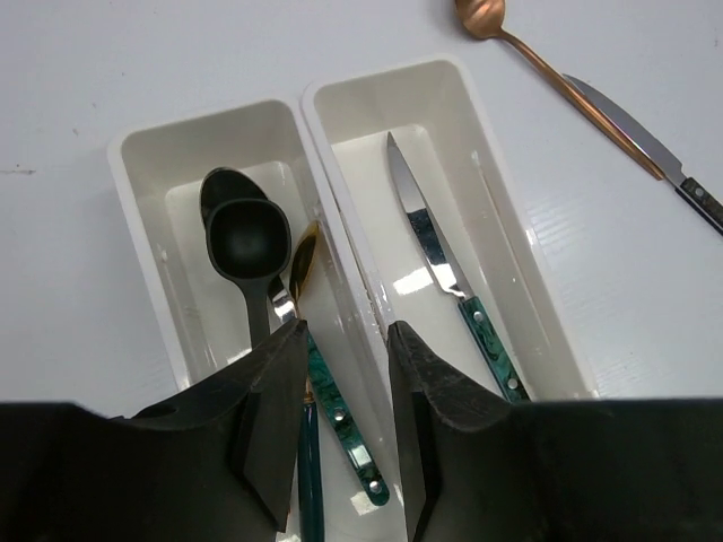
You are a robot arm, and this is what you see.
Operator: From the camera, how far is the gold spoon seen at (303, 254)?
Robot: Somewhere near 25.0 centimeters.
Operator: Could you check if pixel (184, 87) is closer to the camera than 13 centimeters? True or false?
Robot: False
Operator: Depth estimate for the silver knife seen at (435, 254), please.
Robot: Estimated at 28.1 centimeters.
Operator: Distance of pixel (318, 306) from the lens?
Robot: It's about 26.9 centimeters away.
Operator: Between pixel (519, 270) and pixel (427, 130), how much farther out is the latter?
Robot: Around 4.6 centimeters deeper.
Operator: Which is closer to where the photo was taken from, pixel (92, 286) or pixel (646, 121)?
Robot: That would be pixel (92, 286).
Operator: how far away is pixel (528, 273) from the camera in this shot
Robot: Estimated at 24.3 centimeters.
